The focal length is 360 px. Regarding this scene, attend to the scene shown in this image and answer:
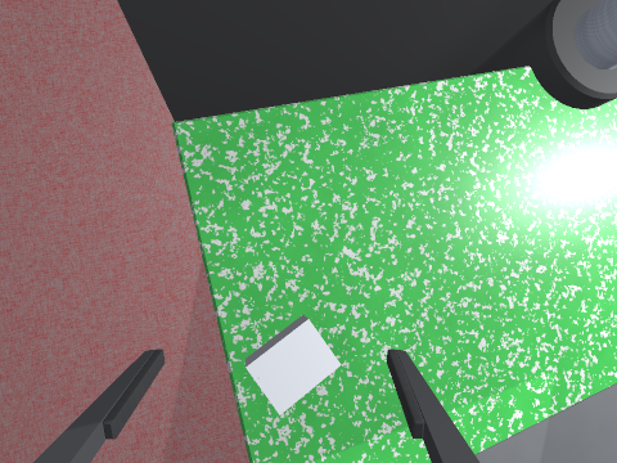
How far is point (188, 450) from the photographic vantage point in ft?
2.66

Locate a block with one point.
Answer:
(291, 364)

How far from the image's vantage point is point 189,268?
33.36 inches

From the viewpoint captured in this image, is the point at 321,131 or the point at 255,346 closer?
the point at 255,346

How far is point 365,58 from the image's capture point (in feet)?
1.08

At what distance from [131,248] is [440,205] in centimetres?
76.1

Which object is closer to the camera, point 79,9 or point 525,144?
point 525,144

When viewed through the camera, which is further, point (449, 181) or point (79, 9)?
point (79, 9)

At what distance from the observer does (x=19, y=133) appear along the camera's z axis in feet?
2.66

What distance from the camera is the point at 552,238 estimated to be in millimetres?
267

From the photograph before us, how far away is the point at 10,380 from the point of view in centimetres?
76.4

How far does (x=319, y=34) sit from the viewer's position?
0.27 meters

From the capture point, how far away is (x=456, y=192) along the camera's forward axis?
0.26 meters

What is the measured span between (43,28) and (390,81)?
88.4cm

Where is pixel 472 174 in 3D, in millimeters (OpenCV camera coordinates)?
(118, -41, 260)

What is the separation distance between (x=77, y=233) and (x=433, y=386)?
83.3 cm

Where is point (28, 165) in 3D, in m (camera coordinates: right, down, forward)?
(-0.617, -0.146, 0.809)

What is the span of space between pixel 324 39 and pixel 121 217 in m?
0.71
